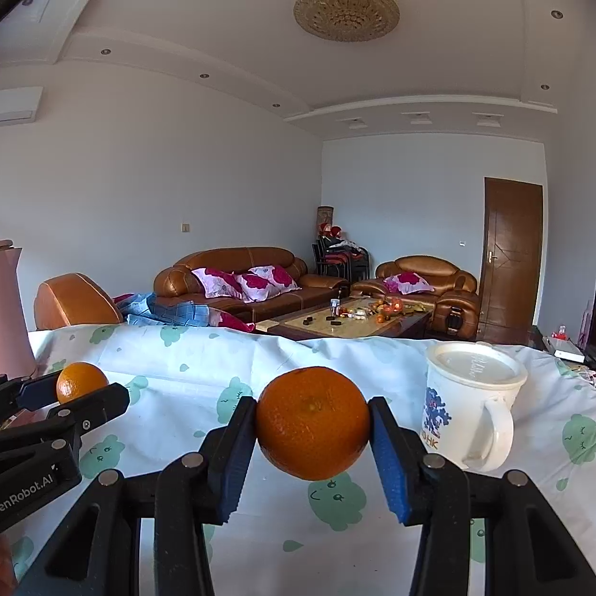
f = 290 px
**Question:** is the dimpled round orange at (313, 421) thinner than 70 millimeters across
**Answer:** Yes

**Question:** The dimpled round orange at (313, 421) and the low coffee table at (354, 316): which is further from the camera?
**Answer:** The low coffee table

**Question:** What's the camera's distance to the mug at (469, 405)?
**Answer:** 19.8 centimeters

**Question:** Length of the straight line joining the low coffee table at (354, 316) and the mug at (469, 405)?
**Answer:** 174.7 centimeters

